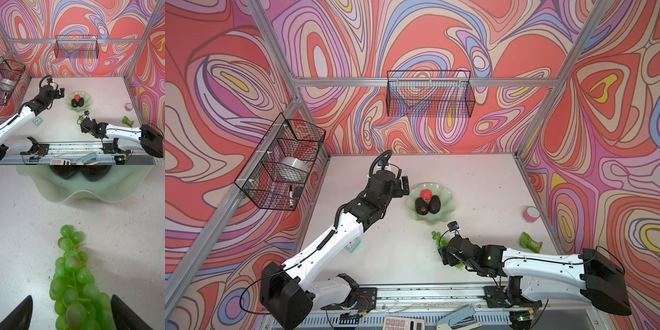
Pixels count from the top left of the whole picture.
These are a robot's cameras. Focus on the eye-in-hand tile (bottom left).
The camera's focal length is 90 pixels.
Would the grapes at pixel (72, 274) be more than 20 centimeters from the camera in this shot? no
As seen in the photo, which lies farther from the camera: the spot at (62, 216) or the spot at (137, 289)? The spot at (62, 216), I'd say.
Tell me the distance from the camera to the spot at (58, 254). Roughly 15.6 centimeters.
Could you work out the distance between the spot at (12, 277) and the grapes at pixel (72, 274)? Around 12.5 centimeters.
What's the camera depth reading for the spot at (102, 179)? Roughly 17.4 centimeters.
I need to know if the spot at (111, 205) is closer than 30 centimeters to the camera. yes
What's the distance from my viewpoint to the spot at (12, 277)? I'd say 15.3 centimeters.
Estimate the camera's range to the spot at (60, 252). It's about 15.7 centimeters away.
